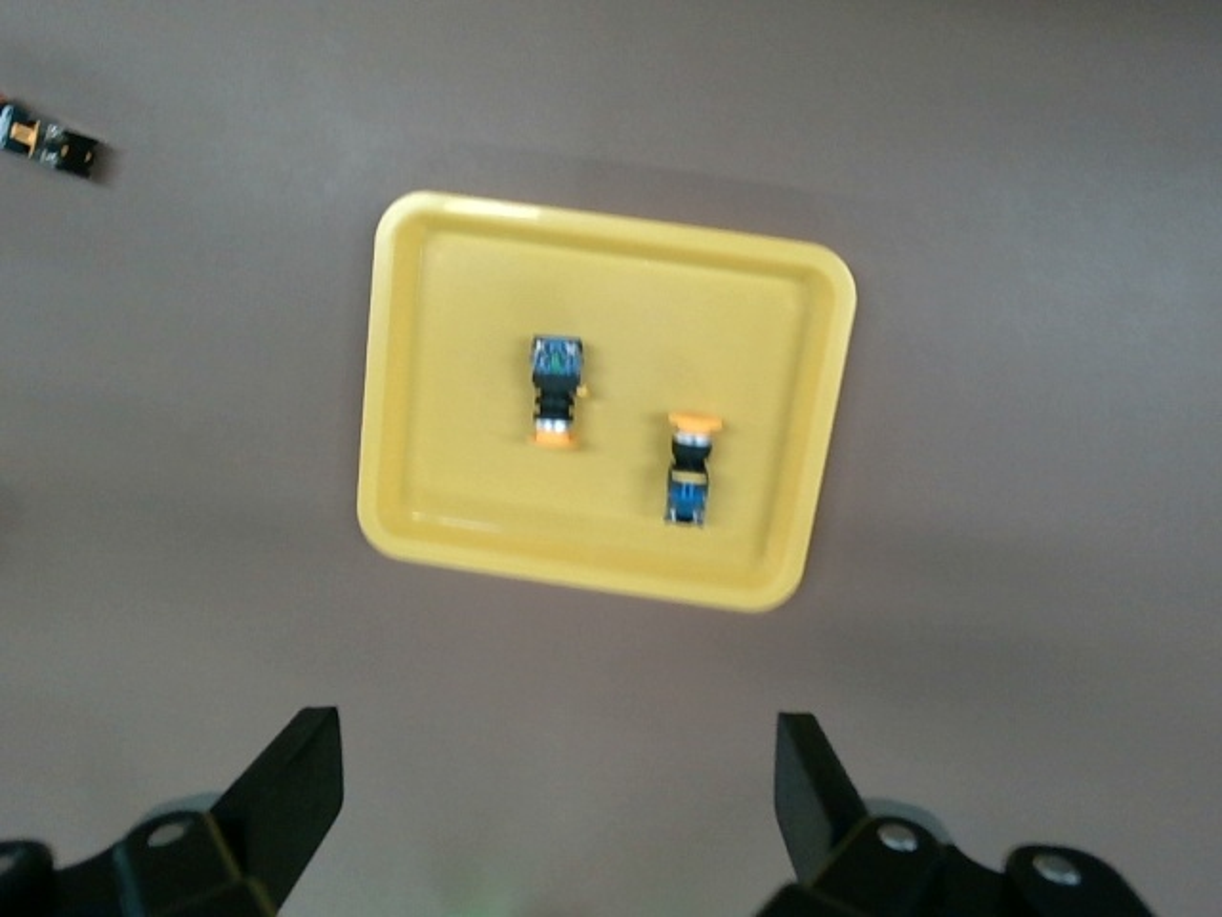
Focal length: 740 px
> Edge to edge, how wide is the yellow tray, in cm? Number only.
33.2
